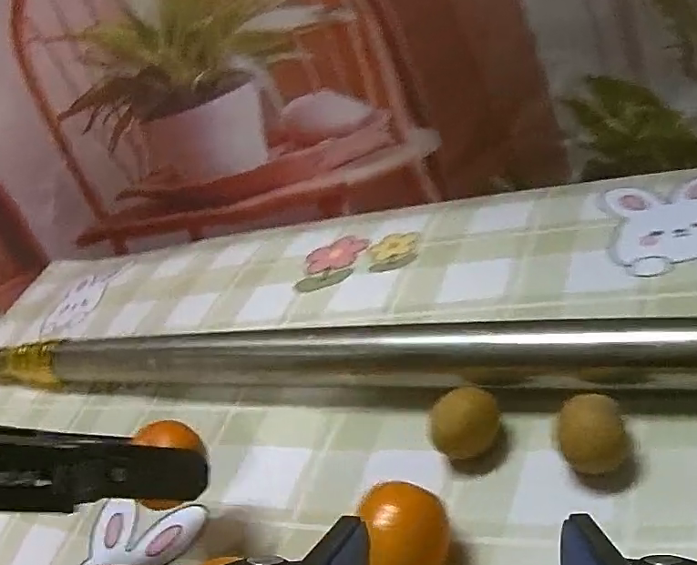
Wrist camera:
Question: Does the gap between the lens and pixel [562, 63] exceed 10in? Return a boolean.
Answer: true

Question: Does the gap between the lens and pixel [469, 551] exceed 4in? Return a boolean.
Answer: true

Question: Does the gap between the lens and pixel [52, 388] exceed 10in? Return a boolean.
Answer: true

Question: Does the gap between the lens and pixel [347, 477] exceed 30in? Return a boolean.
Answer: false

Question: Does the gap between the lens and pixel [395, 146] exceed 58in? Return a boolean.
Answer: false

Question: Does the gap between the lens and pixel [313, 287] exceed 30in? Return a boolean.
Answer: false

